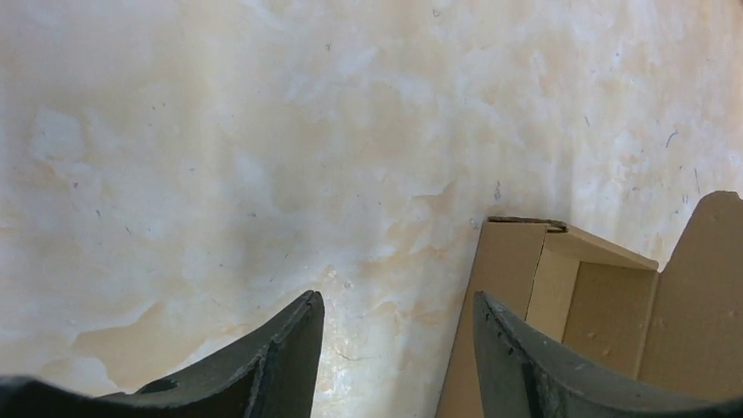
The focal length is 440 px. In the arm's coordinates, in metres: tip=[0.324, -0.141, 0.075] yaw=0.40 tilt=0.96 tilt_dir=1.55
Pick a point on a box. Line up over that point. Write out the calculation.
Box: pixel (707, 328)
Going straight down, the gripper lands at: (328, 285)
Offset right in the image ≈ 0.179 m
Offset up in the image ≈ -0.025 m
Image right, in the arm's axes = (cos(yaw), sin(yaw)) = (cos(0.40), sin(0.40)) = (0.921, 0.389)
Image up, in the arm's axes = (-sin(yaw), cos(yaw)) = (-0.389, 0.921)
Move = offset right × image right + offset up × image up = 0.179 × (0.921, 0.389) + (-0.025) × (-0.389, 0.921) = (0.175, 0.047) m
New position = tip + move = (0.324, -0.141) + (0.175, 0.047) = (0.499, -0.094) m
Distance to move = √(0.175² + 0.047²) = 0.181 m
Lined up already (within 0.02 m)? 0.181 ≥ 0.02, so no
